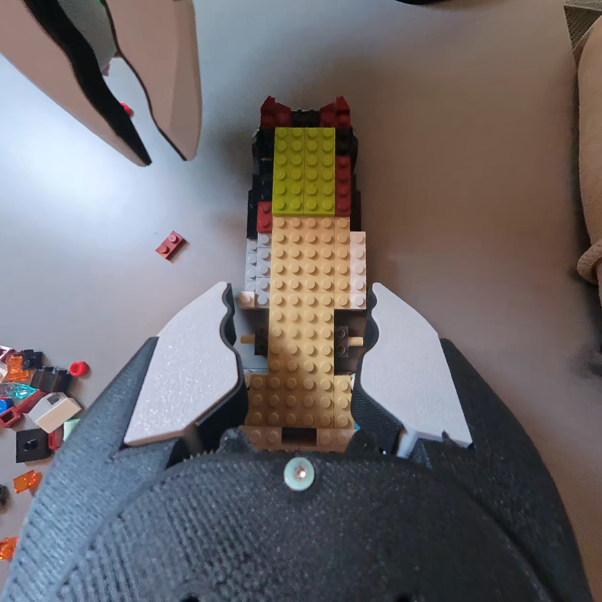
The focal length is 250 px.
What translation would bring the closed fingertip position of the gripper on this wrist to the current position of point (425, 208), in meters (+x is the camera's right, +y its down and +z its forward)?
(0.075, -0.047, 0.008)

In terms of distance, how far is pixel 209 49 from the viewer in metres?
0.17

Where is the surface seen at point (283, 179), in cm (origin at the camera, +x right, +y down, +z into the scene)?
(-0.9, -6.4, 13.2)

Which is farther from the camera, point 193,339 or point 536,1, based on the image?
point 536,1

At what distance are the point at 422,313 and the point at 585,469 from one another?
0.370 ft

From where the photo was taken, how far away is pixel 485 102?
16.0cm

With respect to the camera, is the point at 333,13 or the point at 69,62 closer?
the point at 69,62

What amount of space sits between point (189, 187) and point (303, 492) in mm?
167

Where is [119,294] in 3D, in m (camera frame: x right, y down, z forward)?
(-0.107, -0.004, 0.148)

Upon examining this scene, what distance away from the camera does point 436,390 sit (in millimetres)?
72

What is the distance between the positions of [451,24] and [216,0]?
0.16m

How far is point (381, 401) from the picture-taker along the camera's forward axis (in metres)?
0.07

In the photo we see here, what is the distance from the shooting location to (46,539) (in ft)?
0.14

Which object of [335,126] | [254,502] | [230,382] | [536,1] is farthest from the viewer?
[536,1]

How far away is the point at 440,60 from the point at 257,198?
0.15 m

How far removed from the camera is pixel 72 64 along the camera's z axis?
0.298 feet

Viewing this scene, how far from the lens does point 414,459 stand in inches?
2.44

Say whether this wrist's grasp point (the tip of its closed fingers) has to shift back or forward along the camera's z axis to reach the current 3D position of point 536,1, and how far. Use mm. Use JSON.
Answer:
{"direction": "forward", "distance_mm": 23}

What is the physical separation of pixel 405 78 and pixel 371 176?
7.2 centimetres

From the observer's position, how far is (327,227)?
0.13 metres

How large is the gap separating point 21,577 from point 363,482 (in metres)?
0.06

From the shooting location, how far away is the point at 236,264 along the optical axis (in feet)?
0.49

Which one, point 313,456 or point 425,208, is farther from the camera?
point 425,208

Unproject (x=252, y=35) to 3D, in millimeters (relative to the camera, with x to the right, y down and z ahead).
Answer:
(-33, -178, 169)

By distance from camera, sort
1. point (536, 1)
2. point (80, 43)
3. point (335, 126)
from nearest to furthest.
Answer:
point (80, 43)
point (335, 126)
point (536, 1)

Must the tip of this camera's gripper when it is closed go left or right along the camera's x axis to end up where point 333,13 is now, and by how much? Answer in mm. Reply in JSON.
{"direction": "right", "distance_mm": 23}

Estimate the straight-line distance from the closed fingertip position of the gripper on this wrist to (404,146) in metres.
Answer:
0.11
